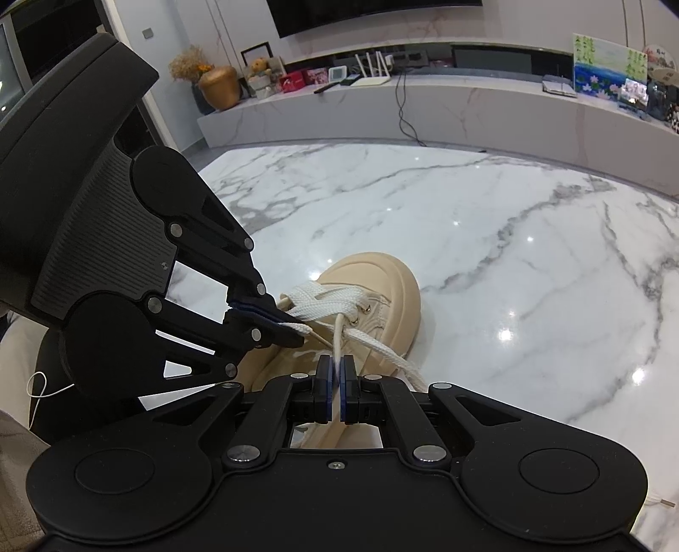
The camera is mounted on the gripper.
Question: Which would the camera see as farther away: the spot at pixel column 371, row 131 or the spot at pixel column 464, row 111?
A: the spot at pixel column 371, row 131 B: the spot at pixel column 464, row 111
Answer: A

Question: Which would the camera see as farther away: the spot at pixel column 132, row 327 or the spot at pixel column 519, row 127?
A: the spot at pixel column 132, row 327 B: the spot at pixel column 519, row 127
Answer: B

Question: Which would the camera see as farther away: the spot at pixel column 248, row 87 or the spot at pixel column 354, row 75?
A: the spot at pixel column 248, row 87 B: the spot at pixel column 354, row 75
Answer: A

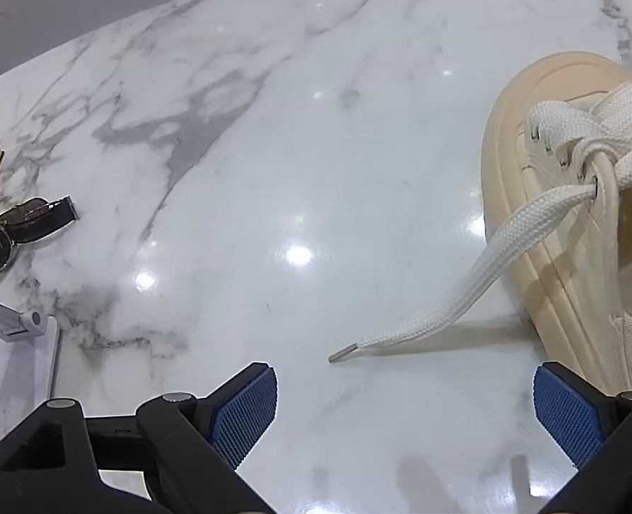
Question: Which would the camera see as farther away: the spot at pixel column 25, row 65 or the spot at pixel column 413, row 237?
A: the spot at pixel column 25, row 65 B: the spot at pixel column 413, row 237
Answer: A

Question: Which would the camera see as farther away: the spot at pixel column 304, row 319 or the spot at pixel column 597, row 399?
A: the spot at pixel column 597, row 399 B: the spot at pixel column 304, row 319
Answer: B

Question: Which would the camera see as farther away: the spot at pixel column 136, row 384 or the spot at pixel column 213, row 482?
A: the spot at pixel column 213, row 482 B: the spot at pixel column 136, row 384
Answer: B

